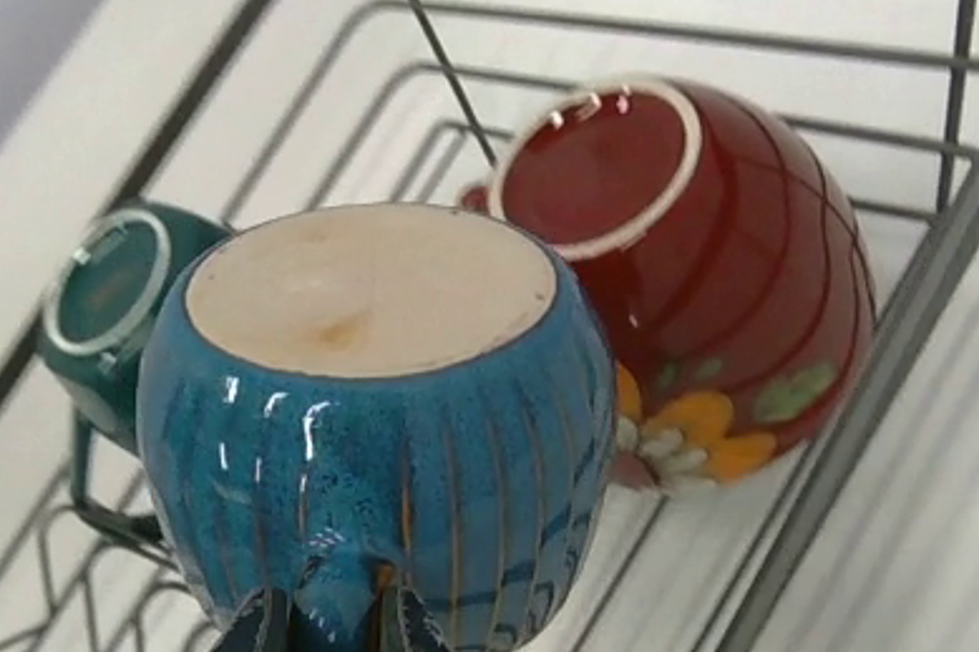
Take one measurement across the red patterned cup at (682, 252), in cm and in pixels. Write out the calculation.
Actual size ~ 10.7 cm
Endpoints: (592, 92), (791, 445)
Size in the image = sqrt((791 - 592)**2 + (445 - 92)**2) = 405 px
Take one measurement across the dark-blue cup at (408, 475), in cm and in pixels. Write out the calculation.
Actual size ~ 8.6 cm
Endpoints: (254, 226), (515, 648)
Size in the image = sqrt((515 - 254)**2 + (648 - 226)**2) = 496 px
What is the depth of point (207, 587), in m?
0.162
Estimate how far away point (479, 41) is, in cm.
44.3
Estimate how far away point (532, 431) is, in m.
0.150
